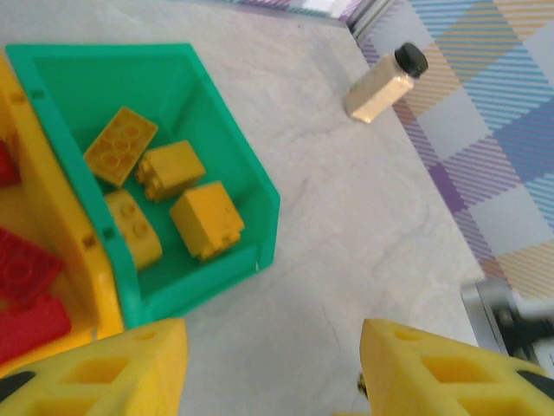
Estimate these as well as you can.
Question: does the tool need to go right to center on the yellow brick at (170, 169)
Options: Yes | No
Answer: No

Question: How far must you still advance to be level with the yellow brick at (170, 169)?
Options: 4.1 cm | 37.4 cm | 17.9 cm | 8.5 cm
Answer: 17.9 cm

